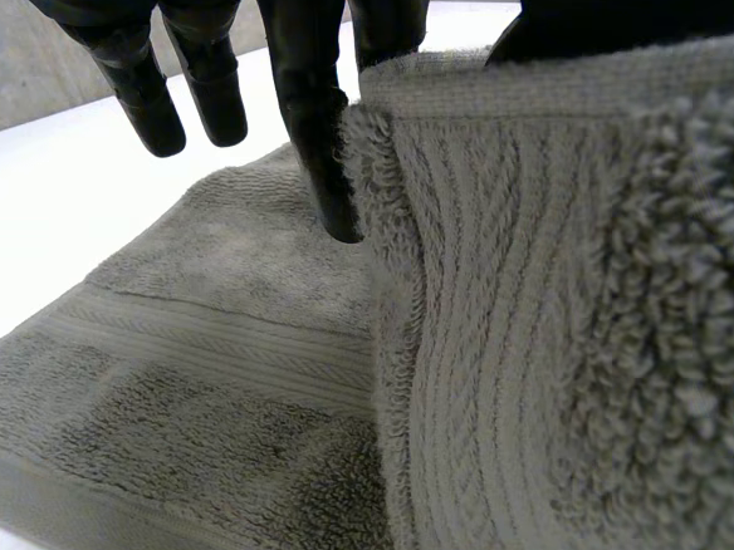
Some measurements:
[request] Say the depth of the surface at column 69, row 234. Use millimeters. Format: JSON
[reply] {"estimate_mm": 312}
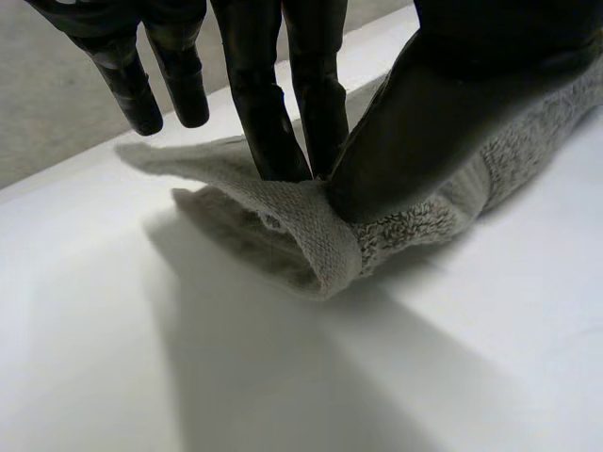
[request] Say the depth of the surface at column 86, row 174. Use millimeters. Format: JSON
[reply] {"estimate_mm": 429}
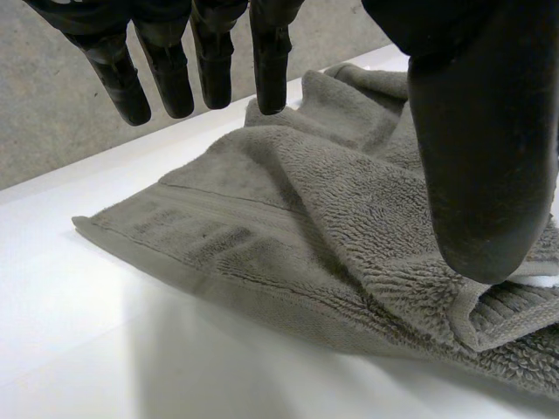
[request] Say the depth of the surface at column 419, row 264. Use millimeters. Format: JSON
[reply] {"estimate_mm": 135}
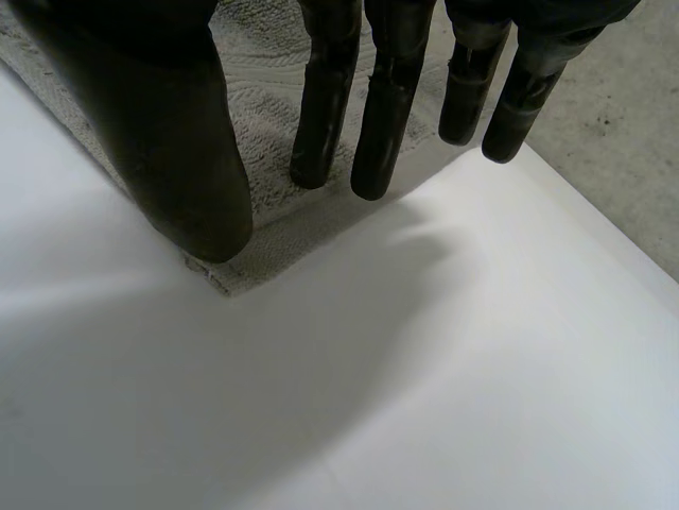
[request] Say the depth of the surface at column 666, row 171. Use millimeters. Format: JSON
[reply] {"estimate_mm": 471}
